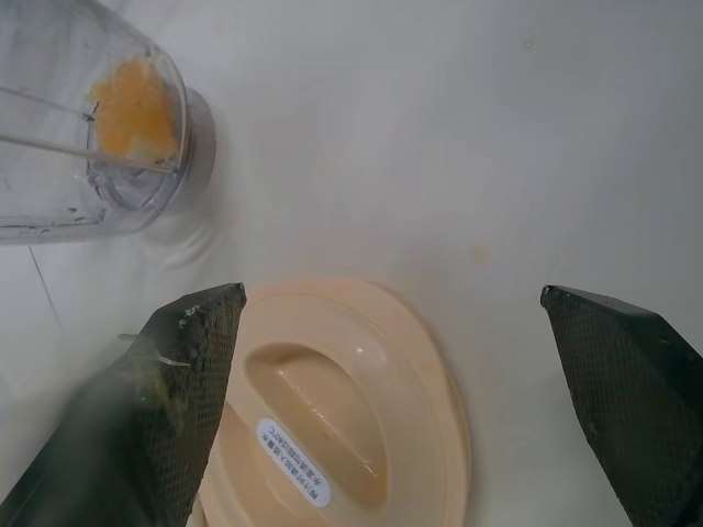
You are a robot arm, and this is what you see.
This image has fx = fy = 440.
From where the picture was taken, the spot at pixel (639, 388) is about 0.07 meters away.
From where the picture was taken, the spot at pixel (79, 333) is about 0.29 meters away.
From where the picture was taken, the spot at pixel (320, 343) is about 0.16 meters away.
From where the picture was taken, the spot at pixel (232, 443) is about 0.18 meters away.
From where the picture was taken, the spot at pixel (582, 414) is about 0.09 meters away.
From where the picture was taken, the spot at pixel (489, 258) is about 0.14 meters away.
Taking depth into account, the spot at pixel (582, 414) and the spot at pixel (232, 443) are 0.14 meters apart.
